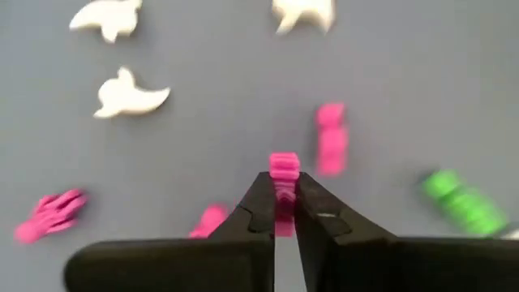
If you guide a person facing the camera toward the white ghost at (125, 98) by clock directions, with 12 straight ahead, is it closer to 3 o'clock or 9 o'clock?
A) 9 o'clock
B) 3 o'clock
B
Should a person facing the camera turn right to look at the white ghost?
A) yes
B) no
A
